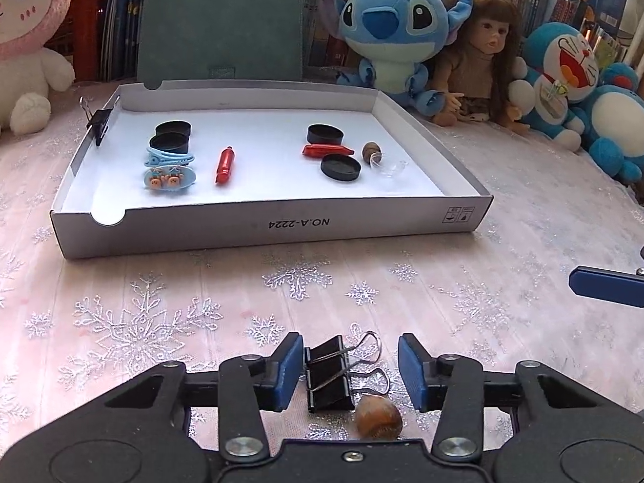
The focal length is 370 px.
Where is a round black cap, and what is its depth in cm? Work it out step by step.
Pixel: (337, 166)
Edge pixels: (320, 162), (359, 172)
Apparent size = √((359 - 320)² + (172 - 162)²) = 40 px
Physical size ≈ 3.4 cm
Depth = focal length · physical size / apparent size = 370 · 3.4 / 40 = 31.4 cm
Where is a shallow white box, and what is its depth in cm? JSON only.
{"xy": [270, 171], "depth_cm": 28.1}
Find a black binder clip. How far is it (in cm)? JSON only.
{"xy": [329, 369], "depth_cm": 15.8}
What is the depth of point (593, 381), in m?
0.201
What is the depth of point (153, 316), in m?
0.164
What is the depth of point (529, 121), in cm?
57.9
